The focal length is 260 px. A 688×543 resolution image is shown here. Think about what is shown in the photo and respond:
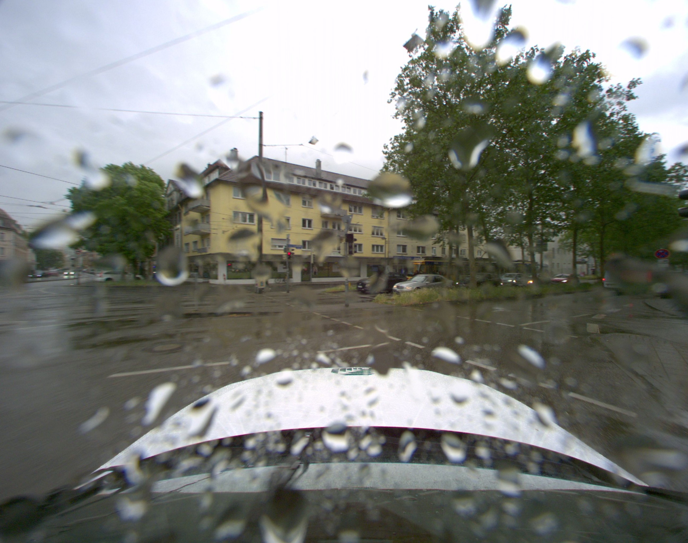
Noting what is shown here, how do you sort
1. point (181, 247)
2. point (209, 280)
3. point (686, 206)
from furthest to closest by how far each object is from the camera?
1. point (181, 247)
2. point (209, 280)
3. point (686, 206)

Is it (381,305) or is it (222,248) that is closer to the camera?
(381,305)

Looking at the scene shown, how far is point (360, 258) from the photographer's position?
121 ft

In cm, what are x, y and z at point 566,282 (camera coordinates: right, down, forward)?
(1955, 109, 2315)

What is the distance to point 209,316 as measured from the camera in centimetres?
838

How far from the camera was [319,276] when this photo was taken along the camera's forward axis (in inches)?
1340

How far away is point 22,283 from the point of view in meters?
32.9

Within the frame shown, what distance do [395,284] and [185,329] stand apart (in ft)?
40.5

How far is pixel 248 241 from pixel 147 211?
10973 millimetres

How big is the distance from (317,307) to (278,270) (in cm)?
2180

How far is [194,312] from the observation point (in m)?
8.62

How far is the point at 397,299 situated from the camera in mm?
12331

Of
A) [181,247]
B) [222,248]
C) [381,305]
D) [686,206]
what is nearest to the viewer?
[686,206]

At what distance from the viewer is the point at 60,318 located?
8156 mm

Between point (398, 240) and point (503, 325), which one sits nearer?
point (503, 325)

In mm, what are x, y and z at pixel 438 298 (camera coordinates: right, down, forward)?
(4604, 1433, 13196)

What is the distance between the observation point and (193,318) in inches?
326

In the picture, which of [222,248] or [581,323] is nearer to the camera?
[581,323]

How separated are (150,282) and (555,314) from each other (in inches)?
1383

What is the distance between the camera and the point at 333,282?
113ft

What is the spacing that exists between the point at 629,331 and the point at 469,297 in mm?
7178

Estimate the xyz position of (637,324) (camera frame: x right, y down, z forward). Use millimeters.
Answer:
(8746, 1629, 7804)

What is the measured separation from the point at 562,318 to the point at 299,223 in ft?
93.7
